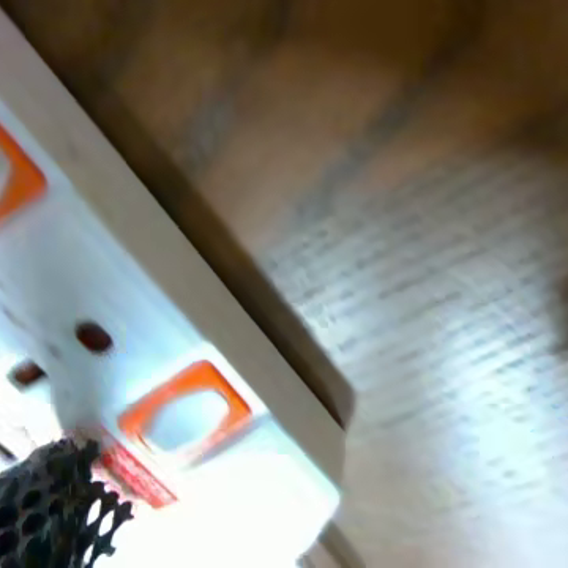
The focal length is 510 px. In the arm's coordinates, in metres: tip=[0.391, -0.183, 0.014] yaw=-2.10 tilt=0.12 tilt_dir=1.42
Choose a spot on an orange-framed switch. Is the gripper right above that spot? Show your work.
Orange-framed switch: pixel (188, 414)
Going straight down, the gripper lands at: (335, 383)
Offset right in the image ≈ -0.026 m
Offset up in the image ≈ 0.008 m (measured in the arm's xy plane; from this camera angle, the point appears below the landing spot)
Image right, in the arm's axes = (cos(yaw), sin(yaw)) = (cos(-2.10), sin(-2.10)) = (-0.505, -0.863)
Image up, in the arm's axes = (-sin(yaw), cos(yaw)) = (0.863, -0.505)
Move = offset right · image right + offset up · image up = -0.026 · (-0.505, -0.863) + 0.008 · (0.863, -0.505) = (0.020, 0.018) m
Goal = tip + move = (0.391, -0.183) + (0.020, 0.018) = (0.411, -0.165) m
Distance to move = √(0.020² + 0.018²) = 0.027 m
Lined up (within 0.02 m)? 0.027 ≥ 0.02, so no
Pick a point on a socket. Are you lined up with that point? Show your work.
Socket: pixel (60, 269)
Going straight down, the gripper lands at: (335, 383)
Offset right in the image ≈ -0.043 m
Offset up in the image ≈ 0.038 m
Image right, in the arm's axes = (cos(yaw), sin(yaw)) = (cos(-2.10), sin(-2.10)) = (-0.505, -0.863)
Image up, in the arm's axes = (-sin(yaw), cos(yaw)) = (0.863, -0.505)
Move = offset right · image right + offset up · image up = -0.043 · (-0.505, -0.863) + 0.038 · (0.863, -0.505) = (0.055, 0.018) m
Goal = tip + move = (0.391, -0.183) + (0.055, 0.018) = (0.446, -0.165) m
Distance to move = √(0.055² + 0.018²) = 0.058 m
Lined up (within 0.02 m)? 0.058 ≥ 0.02, so no
